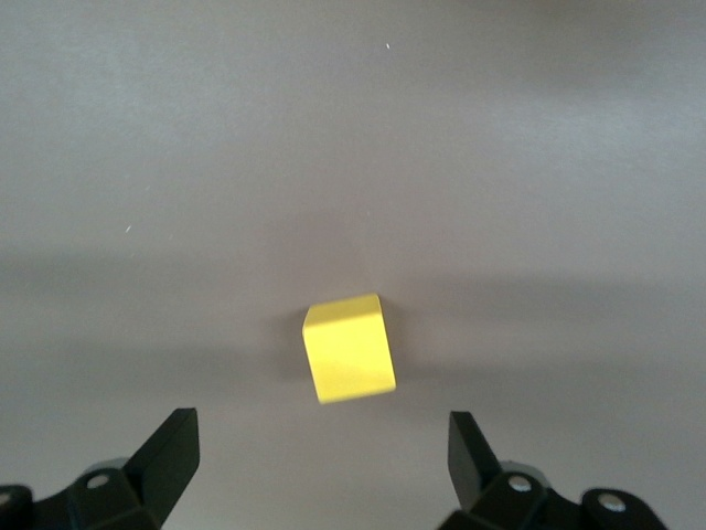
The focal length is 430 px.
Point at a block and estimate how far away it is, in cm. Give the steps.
Pixel: (350, 348)
Edge pixels: (338, 301), (357, 397)
Apparent size = √((357 - 338)² + (397 - 301)²) = 98 px
True size ≈ 6.4 cm
Distance = focal length · true size / apparent size = 430 · 6.4 / 98 = 28.1 cm
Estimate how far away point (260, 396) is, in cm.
31.1
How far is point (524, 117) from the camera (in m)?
0.275
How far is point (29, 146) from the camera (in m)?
0.278
